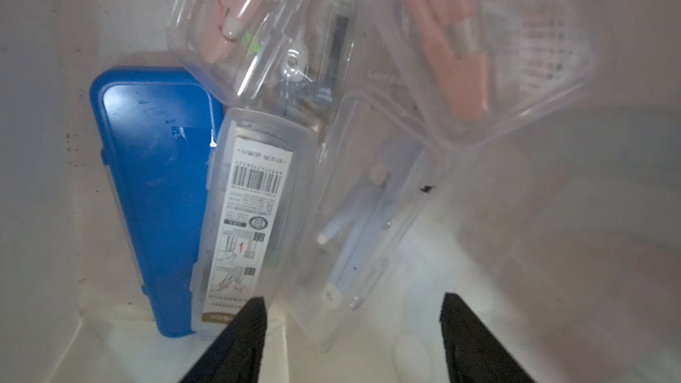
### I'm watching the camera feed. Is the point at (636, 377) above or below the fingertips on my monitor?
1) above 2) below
2)

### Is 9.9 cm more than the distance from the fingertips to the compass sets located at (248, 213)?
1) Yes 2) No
1)

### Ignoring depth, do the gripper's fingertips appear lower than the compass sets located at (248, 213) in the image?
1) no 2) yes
2)

